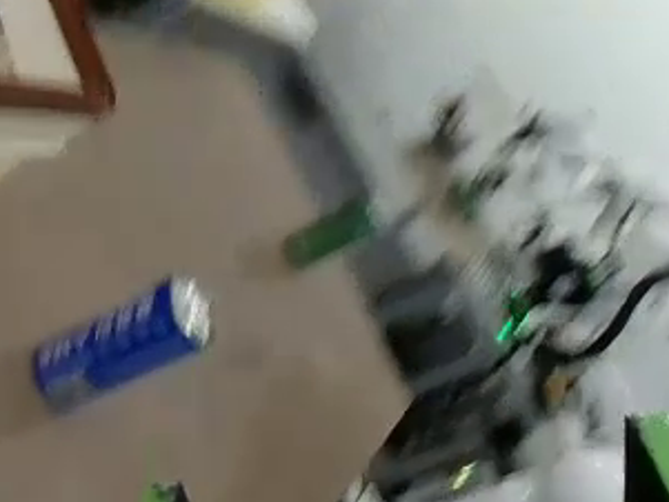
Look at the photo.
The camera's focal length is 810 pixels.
The depth of the spot at (343, 7) is 465.9 cm.
The depth of the blue can located at (121, 343) is 51.6 cm.
The depth of the spot at (54, 467) is 51.8 cm.
The depth of the green can located at (327, 234) is 103.3 cm.
